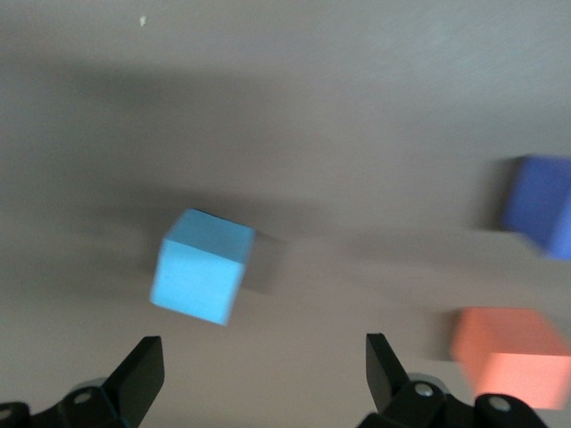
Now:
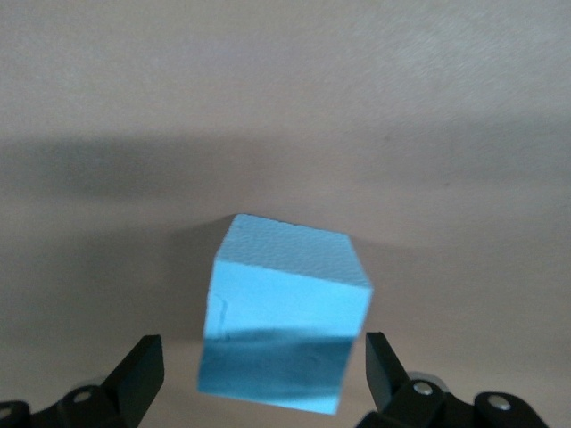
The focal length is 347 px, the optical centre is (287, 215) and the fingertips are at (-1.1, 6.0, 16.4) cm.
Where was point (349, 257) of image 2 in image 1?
[243, 243]
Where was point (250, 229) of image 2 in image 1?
[192, 220]
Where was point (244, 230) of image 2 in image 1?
[188, 220]
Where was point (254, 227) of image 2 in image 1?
[195, 219]
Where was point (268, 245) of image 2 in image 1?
[198, 231]
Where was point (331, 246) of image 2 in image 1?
[236, 235]
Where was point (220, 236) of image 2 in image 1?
[172, 223]
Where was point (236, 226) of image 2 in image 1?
[184, 217]
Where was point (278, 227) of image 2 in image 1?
[210, 220]
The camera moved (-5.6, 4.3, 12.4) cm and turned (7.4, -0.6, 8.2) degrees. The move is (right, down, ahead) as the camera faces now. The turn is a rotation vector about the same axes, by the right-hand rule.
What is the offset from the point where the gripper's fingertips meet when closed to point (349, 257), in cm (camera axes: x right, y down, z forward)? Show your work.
In image 1: (243, 243)
Lens distortion: small
With the camera's turn undone = (243, 243) rotated by (-7.4, 0.6, -8.2) degrees = (254, 295)
Shift in x = 254 - 349 = -95 px
Pixels from centre = 254 - 287 = -33 px
Depth = (focal length · move right - pixels from centre · move ahead) / shift = (347 · (-5.6) - (-33) · 12.4) / (-95) = (-1943.2 - (-409.2)) / (-95) = -1534 / (-95) = 16.1 cm
Right of the camera = (x - centre x) · depth / focal length = (349 - 287) · 16.1 / 347 = 2.9 cm
Down from the camera = (y - centre y) · depth / focal length = (257 - 215) · 16.1 / 347 = 1.9 cm
Offset = (right, down, depth) - fingertips = (2.9, 1.9, 16.1) - (-1.1, 6.0, 16.4) = (4.0, -4.1, -0.3) cm
If I closed now, would that point be between the fingertips? no
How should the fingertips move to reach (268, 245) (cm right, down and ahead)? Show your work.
In image 1: (198, 231)
Lens distortion: small
With the camera's turn undone = (198, 231) rotated by (-7.4, 0.6, -8.2) degrees = (207, 289)
Shift in x = 207 - 268 = -61 px
Pixels from centre = 207 - 287 = -80 px
Depth = (focal length · move right - pixels from centre · move ahead) / shift = (347 · (-5.6) - (-80) · 12.4) / (-61) = (-1943.2 - (-992)) / (-61) = -951.2 / (-61) = 15.6 cm
Right of the camera = (x - centre x) · depth / focal length = (268 - 287) · 15.6 / 347 = -0.9 cm
Down from the camera = (y - centre y) · depth / focal length = (245 - 215) · 15.6 / 347 = 1.3 cm
Offset = (right, down, depth) - fingertips = (-0.9, 1.3, 15.6) - (-1.1, 6.0, 16.4) = (0.2, -4.7, -0.8) cm
If I closed now, would that point be between the fingertips? no
